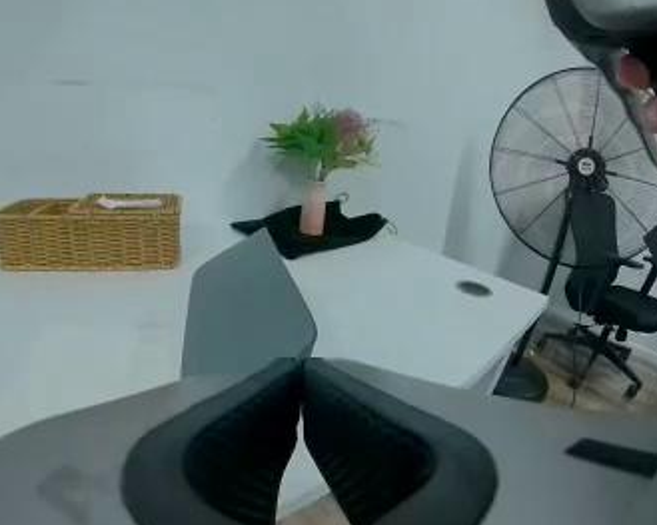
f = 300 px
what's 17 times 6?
it's 102

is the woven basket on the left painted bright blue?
no, it's a tan brown

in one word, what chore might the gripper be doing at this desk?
tidying

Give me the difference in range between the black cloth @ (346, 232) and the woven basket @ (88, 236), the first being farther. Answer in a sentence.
The black cloth @ (346, 232) is 36.5 centimetres farther back.

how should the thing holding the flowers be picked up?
grip it gently and keep it upright

